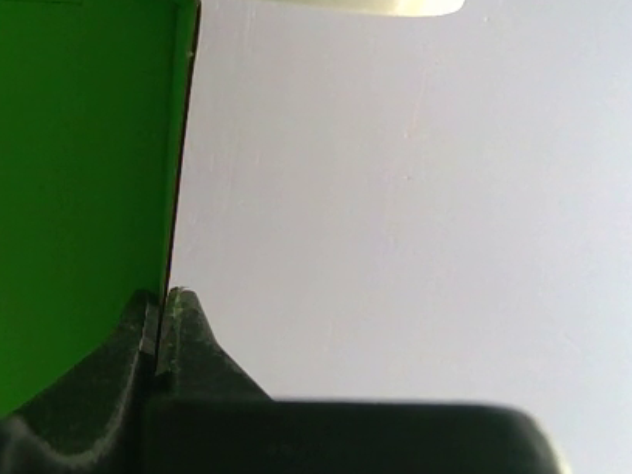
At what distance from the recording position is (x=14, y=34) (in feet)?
0.410

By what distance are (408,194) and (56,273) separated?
564 mm

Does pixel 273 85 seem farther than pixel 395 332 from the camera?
No

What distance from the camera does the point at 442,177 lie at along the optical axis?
68.2 centimetres

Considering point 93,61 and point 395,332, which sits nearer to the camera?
point 93,61

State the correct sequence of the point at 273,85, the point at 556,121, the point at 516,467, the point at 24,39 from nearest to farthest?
the point at 516,467
the point at 24,39
the point at 273,85
the point at 556,121

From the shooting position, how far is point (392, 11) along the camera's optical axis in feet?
1.278

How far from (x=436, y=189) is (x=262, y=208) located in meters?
0.170

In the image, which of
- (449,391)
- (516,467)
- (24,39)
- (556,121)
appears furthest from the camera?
(449,391)

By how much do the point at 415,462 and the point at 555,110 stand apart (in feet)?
2.283

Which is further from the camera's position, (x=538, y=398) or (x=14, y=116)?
(x=538, y=398)

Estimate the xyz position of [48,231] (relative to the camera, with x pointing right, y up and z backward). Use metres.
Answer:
(-0.056, 0.001, -0.135)

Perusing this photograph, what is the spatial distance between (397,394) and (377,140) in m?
0.267

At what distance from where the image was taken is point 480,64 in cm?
66.1

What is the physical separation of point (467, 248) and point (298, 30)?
27.2 centimetres

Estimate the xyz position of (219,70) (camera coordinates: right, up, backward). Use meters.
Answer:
(-0.092, 0.157, -0.625)

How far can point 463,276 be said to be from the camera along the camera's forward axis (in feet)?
2.327

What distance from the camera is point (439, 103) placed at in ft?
2.180

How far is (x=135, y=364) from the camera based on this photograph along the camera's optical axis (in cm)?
9.3

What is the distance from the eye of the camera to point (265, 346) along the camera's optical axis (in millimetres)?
696

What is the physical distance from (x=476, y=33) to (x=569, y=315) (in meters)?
0.300

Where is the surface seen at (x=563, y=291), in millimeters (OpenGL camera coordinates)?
(243, -55, -728)

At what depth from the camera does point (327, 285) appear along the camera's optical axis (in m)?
0.691
